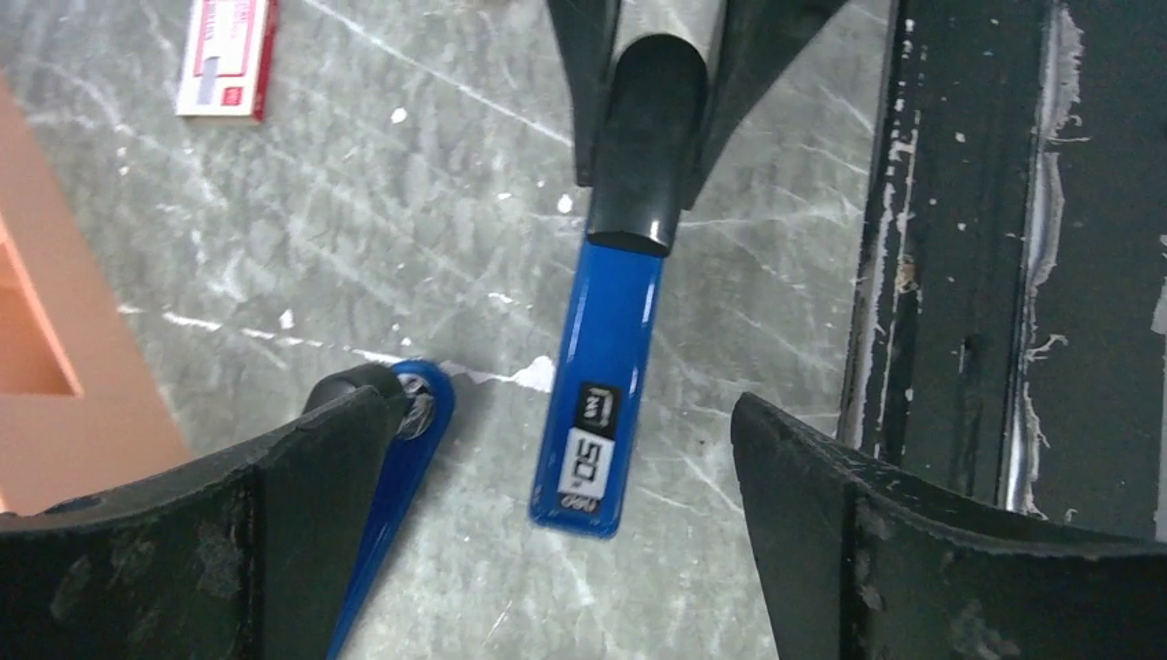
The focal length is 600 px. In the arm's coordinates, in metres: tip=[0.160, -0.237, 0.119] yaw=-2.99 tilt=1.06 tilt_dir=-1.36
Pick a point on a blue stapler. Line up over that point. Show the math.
Blue stapler: at (600, 385)
Spot straight below the gripper: (568, 407)
Error right in the image ≈ 0.009 m
Error up in the image ≈ 0.007 m
Image right, in the arm's axes = (cos(yaw), sin(yaw)) = (cos(-2.99), sin(-2.99)) = (-0.989, -0.151)
Image up, in the arm's axes = (-sin(yaw), cos(yaw)) = (0.151, -0.989)
Move = error right × image right + error up × image up = 0.009 × (-0.989, -0.151) + 0.007 × (0.151, -0.989) = (-0.008, -0.008) m
Goal = tip + move = (0.160, -0.237) + (-0.008, -0.008) = (0.152, -0.245) m
Length of the move = √((-0.008)² + (-0.008)²) = 0.011 m
Lined up already (within 0.02 m)? 0.011 < 0.02, so yes
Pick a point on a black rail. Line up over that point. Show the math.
Black rail: at (965, 206)
Spot straight below the gripper: (568, 407)
Error right in the image ≈ 0.163 m
Error up in the image ≈ 0.093 m
Image right, in the arm's axes = (cos(yaw), sin(yaw)) = (cos(-2.99), sin(-2.99)) = (-0.989, -0.151)
Image up, in the arm's axes = (-sin(yaw), cos(yaw)) = (0.151, -0.989)
Move = error right × image right + error up × image up = 0.163 × (-0.989, -0.151) + 0.093 × (0.151, -0.989) = (-0.147, -0.117) m
Goal = tip + move = (0.160, -0.237) + (-0.147, -0.117) = (0.013, -0.354) m
Length of the move = √((-0.147)² + (-0.117)²) = 0.188 m
Lined up already (within 0.02 m)? 0.188 ≥ 0.02, so no
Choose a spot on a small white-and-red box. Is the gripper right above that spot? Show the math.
Small white-and-red box: at (227, 57)
Spot straight below the gripper: (568, 407)
Error right in the image ≈ -0.182 m
Error up in the image ≈ 0.173 m
Image right, in the arm's axes = (cos(yaw), sin(yaw)) = (cos(-2.99), sin(-2.99)) = (-0.989, -0.151)
Image up, in the arm's axes = (-sin(yaw), cos(yaw)) = (0.151, -0.989)
Move = error right × image right + error up × image up = -0.182 × (-0.989, -0.151) + 0.173 × (0.151, -0.989) = (0.206, -0.144) m
Goal = tip + move = (0.160, -0.237) + (0.206, -0.144) = (0.366, -0.381) m
Length of the move = √(0.206² + (-0.144)²) = 0.251 m
Lined up (within 0.02 m)? 0.251 ≥ 0.02, so no
